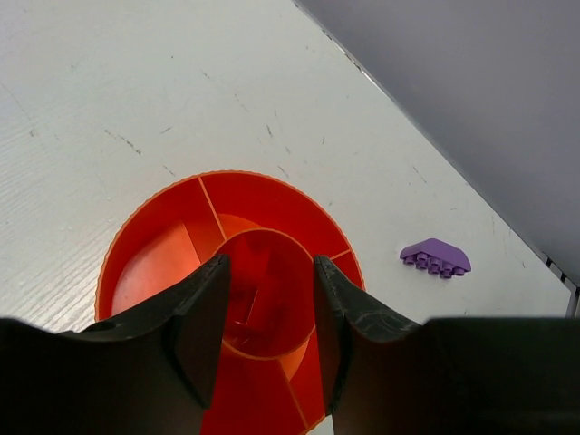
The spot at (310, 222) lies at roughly 238 millimeters from the camera.
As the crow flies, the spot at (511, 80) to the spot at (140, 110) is 398 millimeters.
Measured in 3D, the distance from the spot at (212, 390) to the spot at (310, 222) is 140 millimeters.
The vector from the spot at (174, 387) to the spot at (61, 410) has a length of 35 millimeters.
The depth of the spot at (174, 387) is 76 millimeters.
